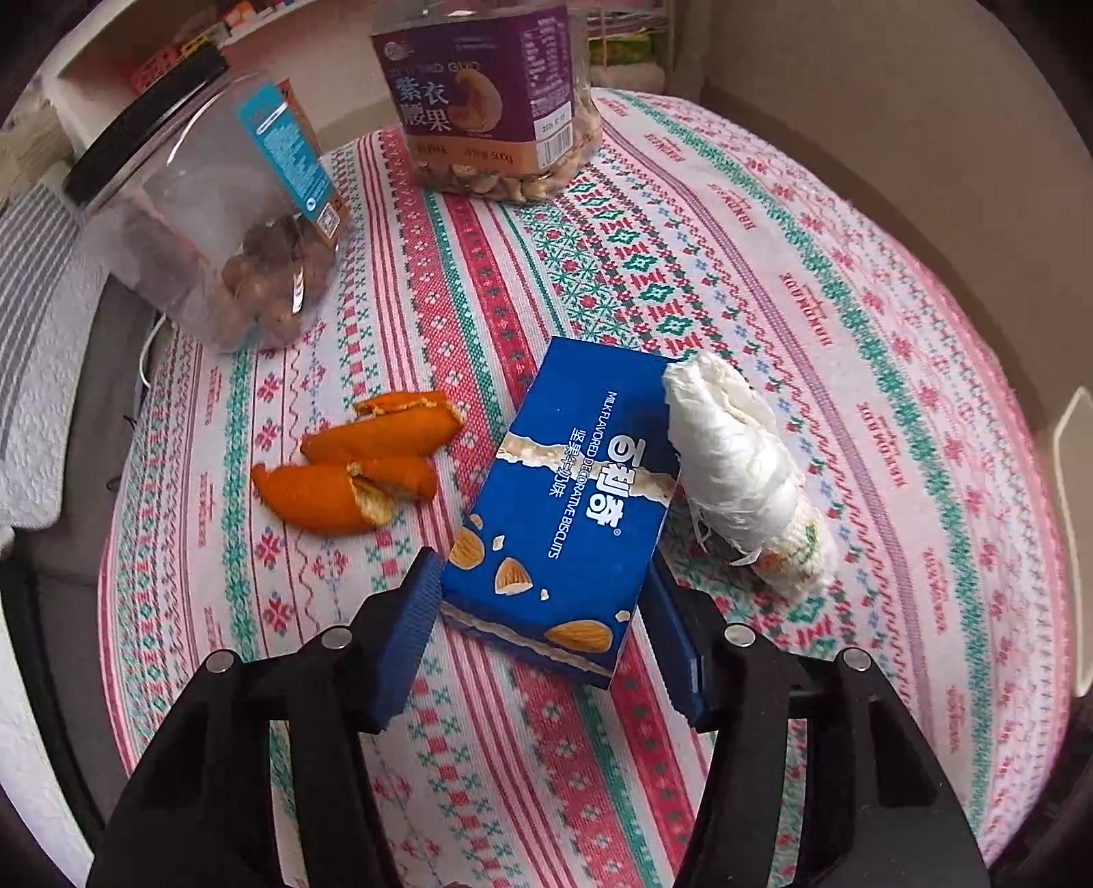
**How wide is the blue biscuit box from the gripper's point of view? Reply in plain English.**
roughly 5.2 cm

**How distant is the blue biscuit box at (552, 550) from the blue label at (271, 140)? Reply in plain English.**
Around 20.6 cm, point to point.

